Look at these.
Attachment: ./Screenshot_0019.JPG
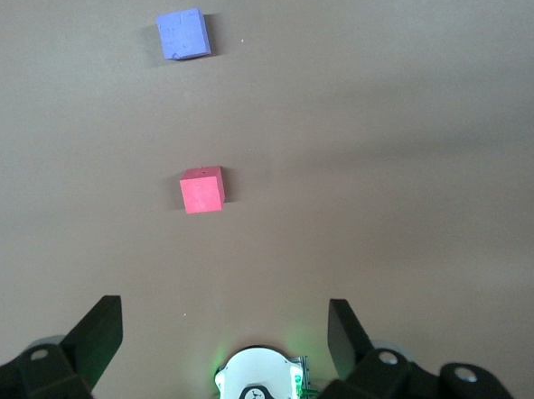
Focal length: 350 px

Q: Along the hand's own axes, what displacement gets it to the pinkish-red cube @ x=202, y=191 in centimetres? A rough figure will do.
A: left 6, up 2, forward 40
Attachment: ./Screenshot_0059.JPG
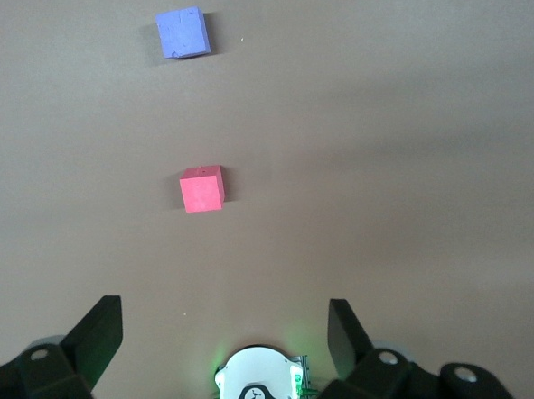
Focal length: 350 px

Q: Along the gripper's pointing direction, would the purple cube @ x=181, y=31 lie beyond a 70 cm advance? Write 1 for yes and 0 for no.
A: 0
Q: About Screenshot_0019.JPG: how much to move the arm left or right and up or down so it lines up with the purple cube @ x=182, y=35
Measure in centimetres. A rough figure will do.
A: left 8, up 25
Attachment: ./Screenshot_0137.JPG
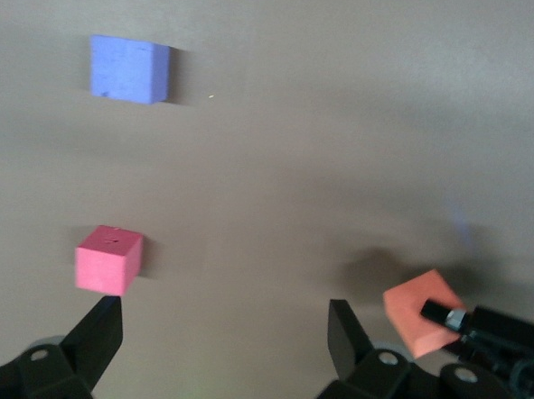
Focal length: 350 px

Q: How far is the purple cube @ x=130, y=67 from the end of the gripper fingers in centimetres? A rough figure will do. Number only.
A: 27
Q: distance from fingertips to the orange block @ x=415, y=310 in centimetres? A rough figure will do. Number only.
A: 30
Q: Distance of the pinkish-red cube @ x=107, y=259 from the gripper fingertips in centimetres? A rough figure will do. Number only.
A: 30
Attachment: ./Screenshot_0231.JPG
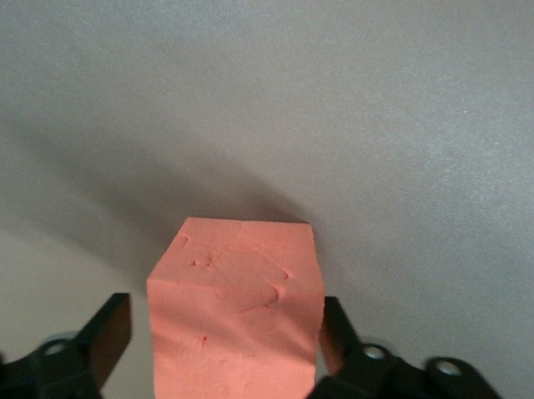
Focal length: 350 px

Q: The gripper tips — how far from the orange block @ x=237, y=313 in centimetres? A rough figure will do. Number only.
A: 5
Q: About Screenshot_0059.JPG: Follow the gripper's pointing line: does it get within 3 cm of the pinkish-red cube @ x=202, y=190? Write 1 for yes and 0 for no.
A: 0
